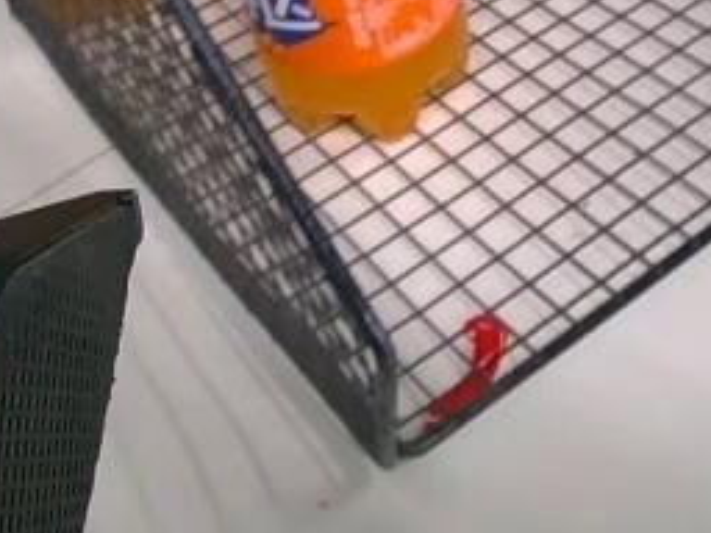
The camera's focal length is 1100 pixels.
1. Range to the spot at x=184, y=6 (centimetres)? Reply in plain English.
The depth of the spot at x=184, y=6 is 17.0 centimetres.
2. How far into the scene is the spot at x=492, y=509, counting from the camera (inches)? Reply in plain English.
From the lens, the spot at x=492, y=509 is about 9.3 inches away.
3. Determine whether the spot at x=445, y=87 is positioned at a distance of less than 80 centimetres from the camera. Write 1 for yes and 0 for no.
1
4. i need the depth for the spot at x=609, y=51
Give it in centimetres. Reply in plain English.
The spot at x=609, y=51 has a depth from the camera of 32.0 centimetres.
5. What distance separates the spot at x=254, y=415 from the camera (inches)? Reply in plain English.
The spot at x=254, y=415 sits 10.5 inches from the camera.
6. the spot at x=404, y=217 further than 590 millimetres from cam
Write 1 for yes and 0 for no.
0
